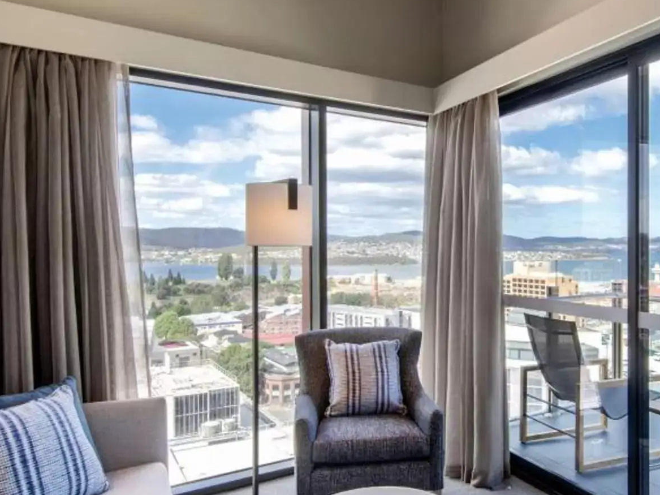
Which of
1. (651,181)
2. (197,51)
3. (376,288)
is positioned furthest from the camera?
(376,288)

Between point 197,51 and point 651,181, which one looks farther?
point 197,51

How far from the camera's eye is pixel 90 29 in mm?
3008

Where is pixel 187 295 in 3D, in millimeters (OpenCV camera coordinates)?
(-698, 262, 3410)

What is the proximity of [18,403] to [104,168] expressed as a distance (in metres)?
1.08

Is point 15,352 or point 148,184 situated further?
point 148,184

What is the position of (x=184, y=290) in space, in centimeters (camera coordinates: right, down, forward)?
(-71, 23, 340)

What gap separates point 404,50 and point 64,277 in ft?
7.52

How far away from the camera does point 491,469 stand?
3.20 meters

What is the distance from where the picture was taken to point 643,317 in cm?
246

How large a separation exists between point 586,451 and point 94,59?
3075 mm

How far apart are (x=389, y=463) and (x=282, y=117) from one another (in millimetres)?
2007

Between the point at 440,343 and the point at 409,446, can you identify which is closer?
the point at 409,446

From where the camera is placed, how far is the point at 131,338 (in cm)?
304

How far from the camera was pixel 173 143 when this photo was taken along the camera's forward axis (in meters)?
3.39

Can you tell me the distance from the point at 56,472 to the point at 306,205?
54.9 inches

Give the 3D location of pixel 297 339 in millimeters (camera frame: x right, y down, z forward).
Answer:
(-121, 488, 3262)

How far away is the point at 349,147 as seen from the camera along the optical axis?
3.74m

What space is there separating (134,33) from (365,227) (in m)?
1.59

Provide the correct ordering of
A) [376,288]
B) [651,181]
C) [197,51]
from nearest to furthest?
1. [651,181]
2. [197,51]
3. [376,288]

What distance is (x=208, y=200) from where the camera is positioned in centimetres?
346

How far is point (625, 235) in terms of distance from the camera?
101 inches

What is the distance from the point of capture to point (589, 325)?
2.86 m
